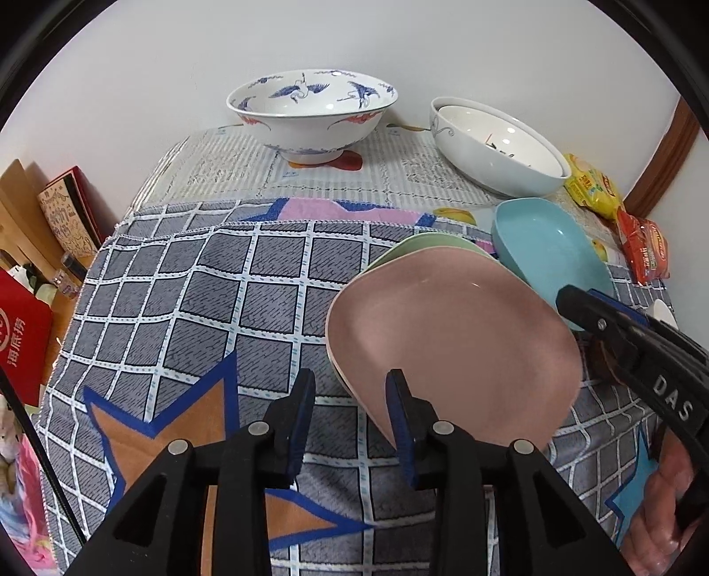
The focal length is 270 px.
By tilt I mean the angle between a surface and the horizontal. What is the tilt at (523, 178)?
Around 72°

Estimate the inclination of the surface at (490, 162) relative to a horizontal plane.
Around 73°

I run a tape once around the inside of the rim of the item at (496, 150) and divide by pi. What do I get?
Around 19.1 cm

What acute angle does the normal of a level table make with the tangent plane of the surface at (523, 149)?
Around 31°

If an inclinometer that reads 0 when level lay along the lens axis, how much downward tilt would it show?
Around 55°

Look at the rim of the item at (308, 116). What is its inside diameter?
Around 16.9 cm

